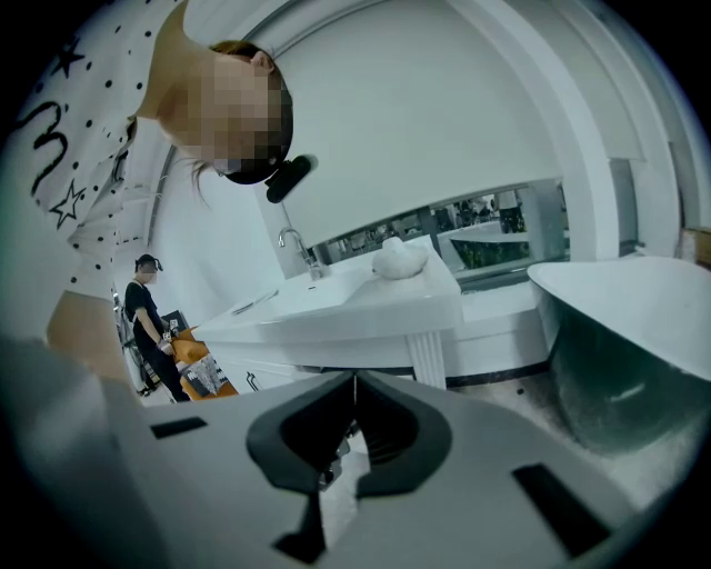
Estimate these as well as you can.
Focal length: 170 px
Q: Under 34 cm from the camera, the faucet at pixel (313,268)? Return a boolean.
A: false
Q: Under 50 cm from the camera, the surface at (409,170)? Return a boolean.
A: false
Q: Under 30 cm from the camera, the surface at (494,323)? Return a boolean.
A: false
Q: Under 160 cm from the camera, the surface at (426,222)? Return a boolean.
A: true
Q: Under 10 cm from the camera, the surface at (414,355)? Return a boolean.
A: false
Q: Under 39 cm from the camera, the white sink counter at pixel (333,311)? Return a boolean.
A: true
